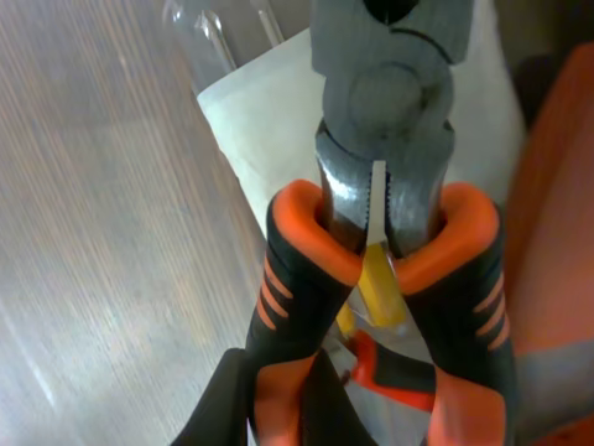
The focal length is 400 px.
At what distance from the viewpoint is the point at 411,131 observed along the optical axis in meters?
0.07

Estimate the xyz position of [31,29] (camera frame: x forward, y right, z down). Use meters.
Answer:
(0.127, -0.089, -0.065)

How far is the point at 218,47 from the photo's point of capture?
123 mm

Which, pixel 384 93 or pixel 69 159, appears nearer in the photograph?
pixel 384 93

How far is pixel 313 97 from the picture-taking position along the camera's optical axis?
0.305 feet

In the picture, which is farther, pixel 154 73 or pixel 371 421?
pixel 371 421

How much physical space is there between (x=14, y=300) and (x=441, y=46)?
7.41 inches

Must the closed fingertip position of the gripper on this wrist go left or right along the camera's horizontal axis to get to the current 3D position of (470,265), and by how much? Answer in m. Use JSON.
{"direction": "right", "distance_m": 0.036}

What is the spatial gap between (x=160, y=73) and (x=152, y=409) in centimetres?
14.2

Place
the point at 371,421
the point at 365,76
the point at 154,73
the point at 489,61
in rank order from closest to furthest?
1. the point at 365,76
2. the point at 489,61
3. the point at 154,73
4. the point at 371,421

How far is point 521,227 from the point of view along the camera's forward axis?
10.1 centimetres

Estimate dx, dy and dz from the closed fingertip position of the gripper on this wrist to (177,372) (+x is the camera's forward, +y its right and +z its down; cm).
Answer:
(7.1, -4.3, 2.8)

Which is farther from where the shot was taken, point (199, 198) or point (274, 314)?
point (199, 198)

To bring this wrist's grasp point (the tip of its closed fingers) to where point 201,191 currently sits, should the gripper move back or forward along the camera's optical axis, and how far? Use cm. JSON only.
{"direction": "forward", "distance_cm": 4.4}

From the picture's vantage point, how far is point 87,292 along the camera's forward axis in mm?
159

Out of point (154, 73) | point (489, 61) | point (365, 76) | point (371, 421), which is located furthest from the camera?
point (371, 421)

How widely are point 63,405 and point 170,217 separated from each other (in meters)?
0.12

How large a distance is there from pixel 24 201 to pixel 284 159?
116mm

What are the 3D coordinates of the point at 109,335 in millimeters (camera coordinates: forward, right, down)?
(164, -80, 48)

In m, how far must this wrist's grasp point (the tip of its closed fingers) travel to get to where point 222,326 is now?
0.07

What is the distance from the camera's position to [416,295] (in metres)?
0.07

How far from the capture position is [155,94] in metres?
0.13

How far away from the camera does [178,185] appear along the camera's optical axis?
139 millimetres

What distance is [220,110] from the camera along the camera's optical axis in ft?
0.32

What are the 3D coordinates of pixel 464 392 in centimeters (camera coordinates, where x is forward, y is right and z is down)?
(7.8, 3.2, 3.2)

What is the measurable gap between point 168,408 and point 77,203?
0.318ft

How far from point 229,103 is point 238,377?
0.06 metres
